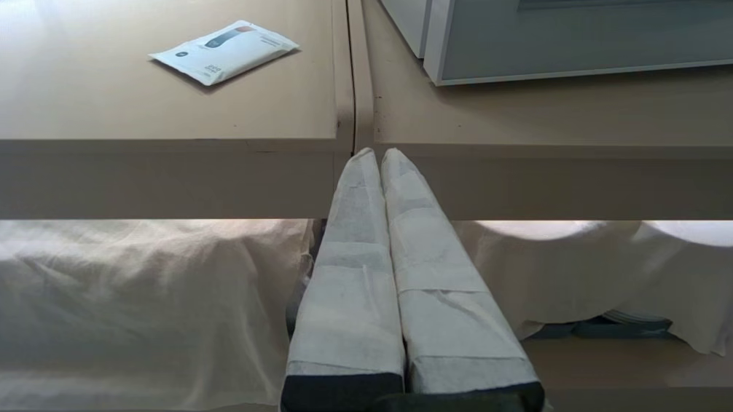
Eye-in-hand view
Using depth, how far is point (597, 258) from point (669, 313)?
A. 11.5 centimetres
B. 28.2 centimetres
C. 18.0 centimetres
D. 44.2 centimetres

C

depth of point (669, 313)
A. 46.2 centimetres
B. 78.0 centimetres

B

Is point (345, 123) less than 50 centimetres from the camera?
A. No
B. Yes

B

